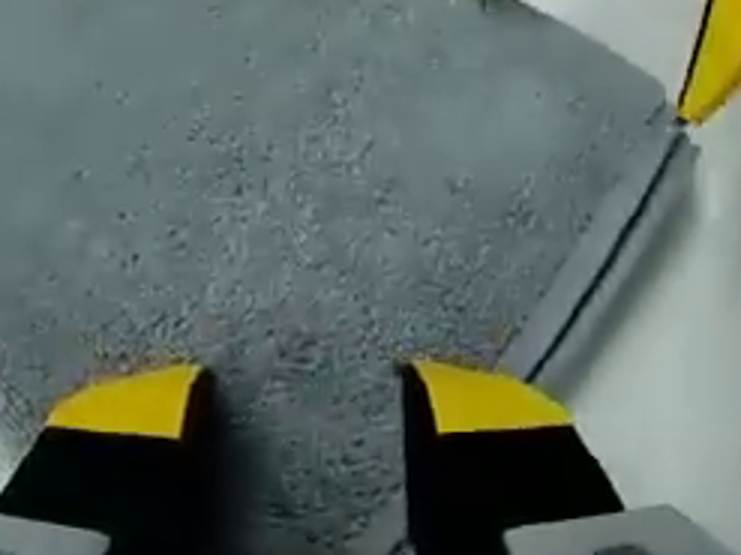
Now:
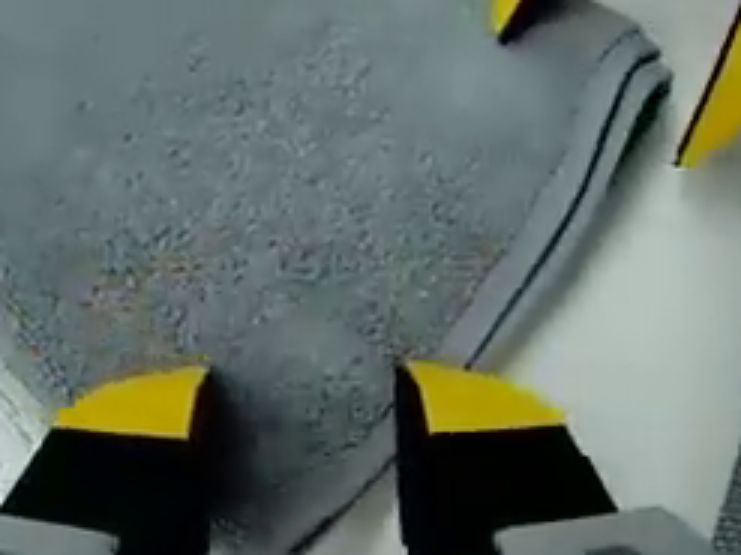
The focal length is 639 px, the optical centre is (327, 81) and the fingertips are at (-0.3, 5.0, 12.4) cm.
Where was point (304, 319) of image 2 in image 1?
[306, 406]
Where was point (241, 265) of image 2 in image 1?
[238, 356]
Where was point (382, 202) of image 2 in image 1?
[389, 288]
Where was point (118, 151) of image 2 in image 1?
[113, 227]
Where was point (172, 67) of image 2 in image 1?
[170, 134]
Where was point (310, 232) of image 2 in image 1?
[312, 320]
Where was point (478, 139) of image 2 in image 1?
[488, 219]
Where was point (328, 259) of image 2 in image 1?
[331, 348]
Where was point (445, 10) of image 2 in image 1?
[453, 69]
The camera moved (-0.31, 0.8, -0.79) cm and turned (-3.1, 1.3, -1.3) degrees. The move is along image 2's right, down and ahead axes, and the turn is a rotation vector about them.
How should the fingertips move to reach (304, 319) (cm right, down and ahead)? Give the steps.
Match in image 1: (306, 406)
Lens distortion: too large to triangulate
Depth ~ 13.2 cm
Right of the camera ~ -0.5 cm
Down from the camera ~ 5.2 cm
From the fingertips = (right, down, depth) - fingertips = (-0.5, 5.2, 13.2) - (-0.3, 5.0, 12.4) = (-0.2, 0.2, 0.8) cm
Between the fingers? maybe
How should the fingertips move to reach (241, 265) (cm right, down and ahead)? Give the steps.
Match in image 1: (238, 356)
Lens distortion: too large to triangulate
Depth ~ 13.8 cm
Right of the camera = (x - centre x) * depth / focal length = (241 - 327) * 13.8 / 639 = -1.9 cm
Down from the camera = (y - centre y) * depth / focal length = (265 - 81) * 13.8 / 639 = 4.0 cm
From the fingertips = (right, down, depth) - fingertips = (-1.9, 4.0, 13.8) - (-0.3, 5.0, 12.4) = (-1.6, -1.0, 1.4) cm
Between the fingers? maybe
